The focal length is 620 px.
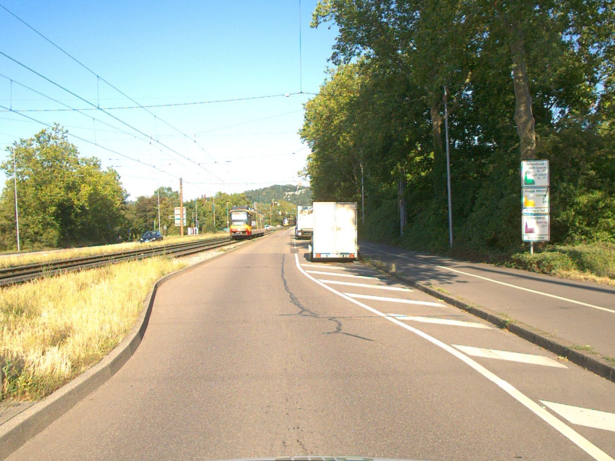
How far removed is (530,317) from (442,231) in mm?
20613

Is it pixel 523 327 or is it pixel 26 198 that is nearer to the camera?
pixel 523 327

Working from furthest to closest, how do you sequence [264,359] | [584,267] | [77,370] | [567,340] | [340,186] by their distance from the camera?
[340,186] → [584,267] → [567,340] → [264,359] → [77,370]

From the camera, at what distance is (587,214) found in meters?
18.5

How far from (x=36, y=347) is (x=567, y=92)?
2324 centimetres

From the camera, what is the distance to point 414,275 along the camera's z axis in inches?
701

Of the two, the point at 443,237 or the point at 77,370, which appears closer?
the point at 77,370

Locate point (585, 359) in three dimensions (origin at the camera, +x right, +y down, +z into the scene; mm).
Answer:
(3143, 1394, 7103)

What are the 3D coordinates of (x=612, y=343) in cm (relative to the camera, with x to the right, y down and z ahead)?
(358, 126, 739)

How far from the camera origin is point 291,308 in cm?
1180

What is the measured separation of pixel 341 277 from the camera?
62.4ft

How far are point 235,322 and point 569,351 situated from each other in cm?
500

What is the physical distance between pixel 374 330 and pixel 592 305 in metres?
3.94

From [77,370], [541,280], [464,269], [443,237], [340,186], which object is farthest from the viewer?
[340,186]

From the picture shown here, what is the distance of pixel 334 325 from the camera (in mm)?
9779

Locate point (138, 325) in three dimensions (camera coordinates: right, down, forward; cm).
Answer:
(-241, 129, 882)

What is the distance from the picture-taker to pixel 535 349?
784 cm

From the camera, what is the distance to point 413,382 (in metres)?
6.15

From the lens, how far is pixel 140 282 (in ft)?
47.3

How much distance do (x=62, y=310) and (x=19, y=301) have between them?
47.2 inches

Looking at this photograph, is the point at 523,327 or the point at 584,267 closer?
the point at 523,327

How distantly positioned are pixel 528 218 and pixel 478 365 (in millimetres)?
13724

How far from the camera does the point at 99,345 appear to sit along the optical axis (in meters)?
7.06
